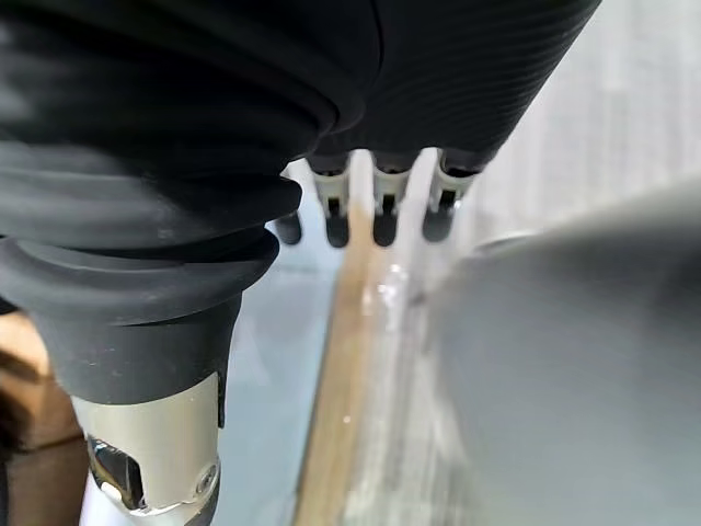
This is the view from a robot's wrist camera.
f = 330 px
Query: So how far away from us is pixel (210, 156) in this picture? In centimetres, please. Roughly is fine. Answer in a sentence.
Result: Pixel (210, 156) has a depth from the camera of 5 centimetres.
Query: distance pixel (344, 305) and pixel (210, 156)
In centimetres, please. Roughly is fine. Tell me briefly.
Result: Straight-line distance, pixel (344, 305) to pixel (210, 156): 60 centimetres.
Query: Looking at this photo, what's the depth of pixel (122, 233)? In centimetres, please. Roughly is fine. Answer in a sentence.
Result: In this image, the depth of pixel (122, 233) is roughly 5 centimetres.
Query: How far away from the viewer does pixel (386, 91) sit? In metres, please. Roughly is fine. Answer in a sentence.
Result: The distance from the camera to pixel (386, 91) is 0.07 metres.
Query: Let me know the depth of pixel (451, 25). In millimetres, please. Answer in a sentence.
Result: The camera sees pixel (451, 25) at a depth of 54 millimetres.
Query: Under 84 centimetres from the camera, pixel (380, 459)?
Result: Yes
